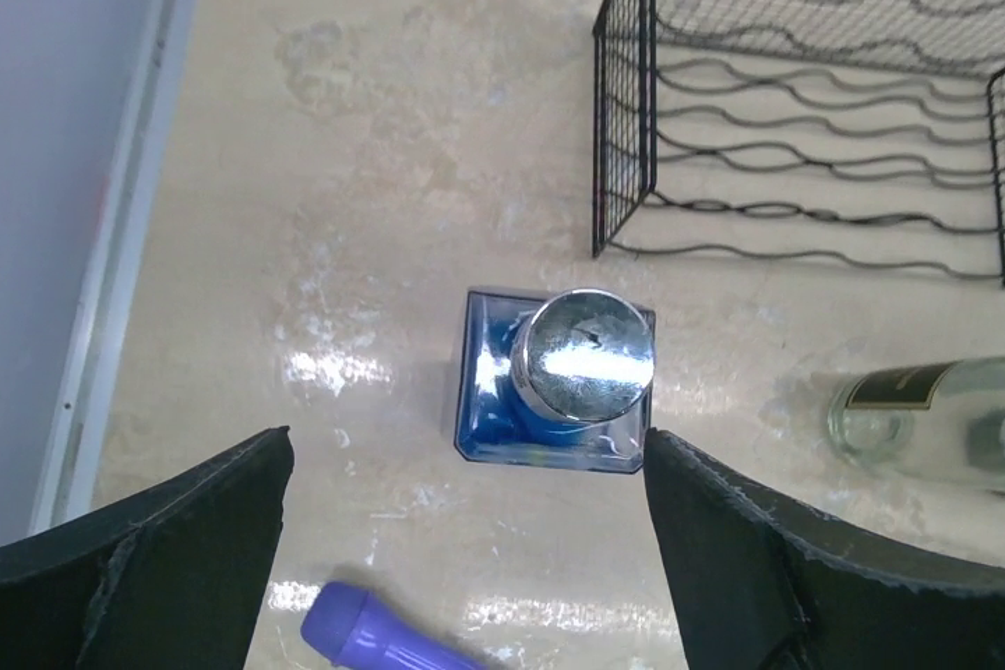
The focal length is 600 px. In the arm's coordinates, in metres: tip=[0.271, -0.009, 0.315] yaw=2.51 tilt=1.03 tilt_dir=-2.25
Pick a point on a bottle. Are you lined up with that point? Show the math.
Bottle: pixel (965, 422)
Where the gripper would land if it went straight down: (462, 440)
Gap right in the picture ≈ 0.302 m
Gap up in the picture ≈ 0.015 m
Picture right, in the arm's axes = (cos(yaw), sin(yaw)) = (cos(2.51), sin(2.51)) = (-0.807, 0.590)
Picture up, in the arm's axes = (-sin(yaw), cos(yaw)) = (-0.590, -0.807)
Move = gap right × picture right + gap up × picture up = 0.302 × (-0.807, 0.590) + 0.015 × (-0.590, -0.807) = (-0.253, 0.166) m
New position = tip + move = (0.271, -0.009) + (-0.253, 0.166) = (0.018, 0.157) m
Length of the move = √((-0.253)² + 0.166²) = 0.303 m
Lined up (within 0.02 m)? 0.303 ≥ 0.02, so no
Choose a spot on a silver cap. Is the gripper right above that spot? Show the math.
Silver cap: pixel (582, 356)
Where the gripper would land if it went straight down: (462, 440)
Gap right in the picture ≈ 0.027 m
Gap up in the picture ≈ 0.020 m
Picture right, in the arm's axes = (cos(yaw), sin(yaw)) = (cos(2.51), sin(2.51)) = (-0.807, 0.590)
Picture up, in the arm's axes = (-sin(yaw), cos(yaw)) = (-0.590, -0.807)
Move = gap right × picture right + gap up × picture up = 0.027 × (-0.807, 0.590) + 0.020 × (-0.590, -0.807) = (-0.034, 0.000) m
New position = tip + move = (0.271, -0.009) + (-0.034, 0.000) = (0.237, -0.009) m
Length of the move = √((-0.034)² + 0.000²) = 0.034 m
Lined up (within 0.02 m)? 0.034 ≥ 0.02, so no
